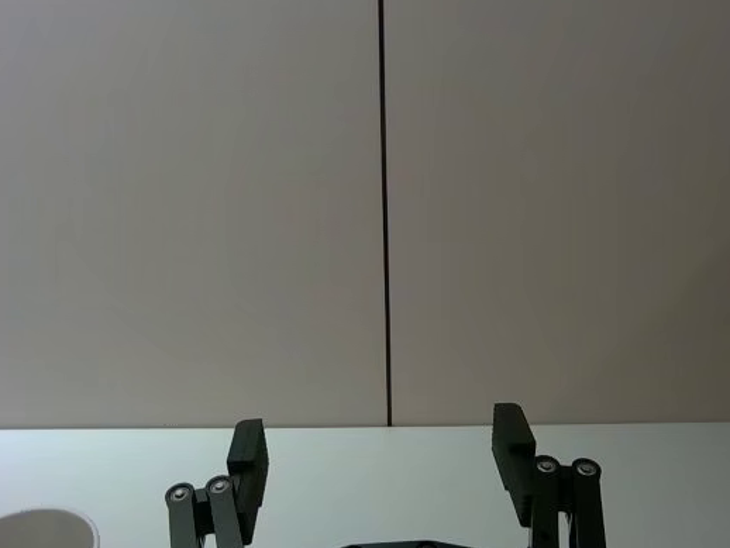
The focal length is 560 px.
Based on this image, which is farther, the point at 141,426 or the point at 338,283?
the point at 141,426

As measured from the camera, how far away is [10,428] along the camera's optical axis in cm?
58.1

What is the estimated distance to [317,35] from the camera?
437mm

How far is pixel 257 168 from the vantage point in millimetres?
475

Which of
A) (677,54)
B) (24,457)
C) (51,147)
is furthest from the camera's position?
(24,457)

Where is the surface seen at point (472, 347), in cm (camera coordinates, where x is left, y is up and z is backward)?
(-10.1, -6.9, -52.3)

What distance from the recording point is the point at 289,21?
1.425ft

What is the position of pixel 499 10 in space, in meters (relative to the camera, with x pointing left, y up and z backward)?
(-0.104, 0.204, -0.424)

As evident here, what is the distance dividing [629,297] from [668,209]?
0.085m

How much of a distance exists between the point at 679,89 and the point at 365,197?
0.268m

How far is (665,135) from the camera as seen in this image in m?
0.450

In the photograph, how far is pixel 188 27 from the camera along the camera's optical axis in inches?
17.29

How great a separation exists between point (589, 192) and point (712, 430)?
26.6 cm

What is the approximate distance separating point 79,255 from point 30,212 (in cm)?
5.7

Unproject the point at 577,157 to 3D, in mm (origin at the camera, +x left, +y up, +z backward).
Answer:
(-177, 98, -460)

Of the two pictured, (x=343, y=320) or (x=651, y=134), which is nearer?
(x=651, y=134)

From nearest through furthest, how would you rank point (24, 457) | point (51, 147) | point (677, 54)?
point (677, 54) < point (51, 147) < point (24, 457)

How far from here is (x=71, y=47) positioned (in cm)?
44.8

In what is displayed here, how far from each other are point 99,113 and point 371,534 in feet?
1.347

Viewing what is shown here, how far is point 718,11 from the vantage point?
0.417 meters

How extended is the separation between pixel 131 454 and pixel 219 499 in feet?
1.450

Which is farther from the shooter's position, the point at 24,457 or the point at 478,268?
the point at 24,457

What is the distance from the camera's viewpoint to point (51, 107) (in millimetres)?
465
